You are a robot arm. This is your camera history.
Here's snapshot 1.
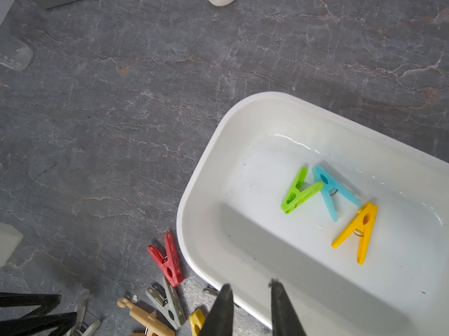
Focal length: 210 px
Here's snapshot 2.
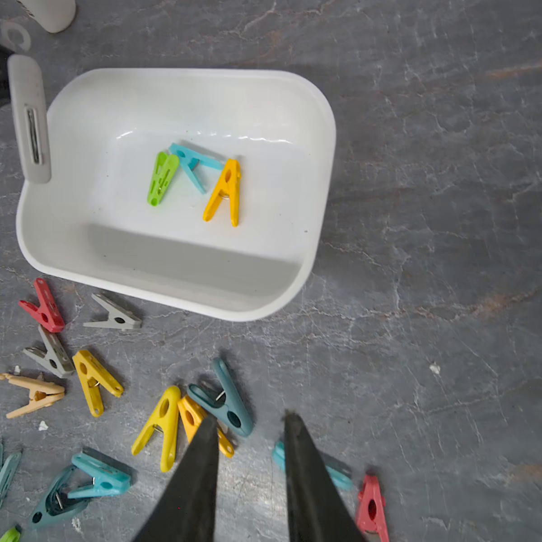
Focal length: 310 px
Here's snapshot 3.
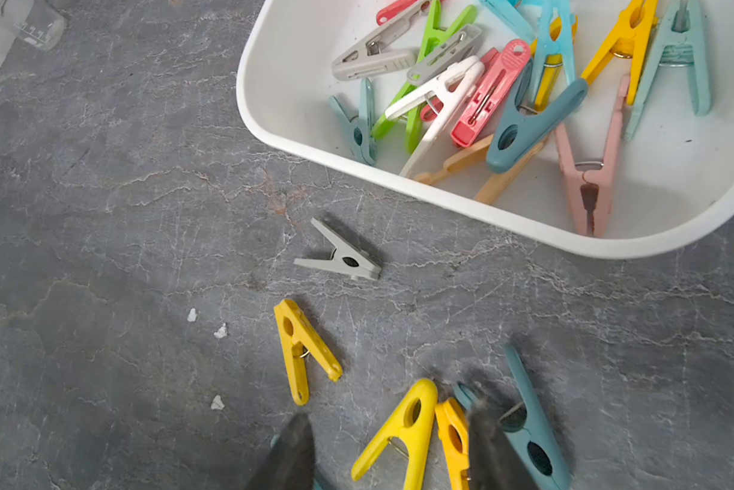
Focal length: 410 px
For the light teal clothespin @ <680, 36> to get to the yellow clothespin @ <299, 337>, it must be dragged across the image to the left.
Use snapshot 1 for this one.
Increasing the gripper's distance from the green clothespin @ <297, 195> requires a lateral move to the left.
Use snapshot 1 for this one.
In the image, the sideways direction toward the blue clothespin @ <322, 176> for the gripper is right.
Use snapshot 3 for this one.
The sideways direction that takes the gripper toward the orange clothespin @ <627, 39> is right.
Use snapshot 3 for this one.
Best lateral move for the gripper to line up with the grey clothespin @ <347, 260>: left.
